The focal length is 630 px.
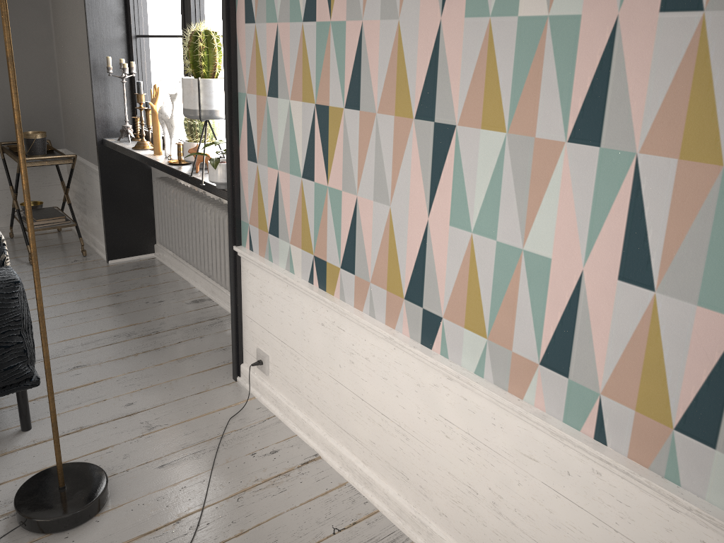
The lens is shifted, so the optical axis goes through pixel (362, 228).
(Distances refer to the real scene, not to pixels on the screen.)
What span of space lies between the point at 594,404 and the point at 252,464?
126 cm

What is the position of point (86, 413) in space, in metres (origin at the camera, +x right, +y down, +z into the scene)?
(-1.05, 0.70, 2.38)

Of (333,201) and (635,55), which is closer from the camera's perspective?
(635,55)

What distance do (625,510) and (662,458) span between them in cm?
16

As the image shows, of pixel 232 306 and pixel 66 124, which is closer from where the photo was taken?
pixel 232 306

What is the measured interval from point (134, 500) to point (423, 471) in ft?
2.97

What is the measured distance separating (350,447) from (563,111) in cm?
132

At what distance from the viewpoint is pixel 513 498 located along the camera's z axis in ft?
4.91

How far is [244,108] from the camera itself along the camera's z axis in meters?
2.30

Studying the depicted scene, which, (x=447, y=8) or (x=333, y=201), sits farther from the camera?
(x=333, y=201)

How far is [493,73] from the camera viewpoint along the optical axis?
1.37 metres

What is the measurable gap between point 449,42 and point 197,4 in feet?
6.40

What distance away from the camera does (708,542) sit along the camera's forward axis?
1128mm

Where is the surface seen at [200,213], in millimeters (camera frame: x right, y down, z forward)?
(-832, -77, 3223)

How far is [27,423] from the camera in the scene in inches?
88.5

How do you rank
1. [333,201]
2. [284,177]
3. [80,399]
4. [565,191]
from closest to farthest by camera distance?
[565,191], [333,201], [284,177], [80,399]

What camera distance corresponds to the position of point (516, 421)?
1454 mm

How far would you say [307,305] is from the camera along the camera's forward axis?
214 cm

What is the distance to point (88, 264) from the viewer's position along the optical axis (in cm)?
395

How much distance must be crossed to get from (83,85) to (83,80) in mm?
38

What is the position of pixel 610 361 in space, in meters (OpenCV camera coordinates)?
(0.49, 0.26, 1.24)

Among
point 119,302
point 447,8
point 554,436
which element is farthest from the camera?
point 119,302

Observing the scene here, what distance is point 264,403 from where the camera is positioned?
8.06 feet
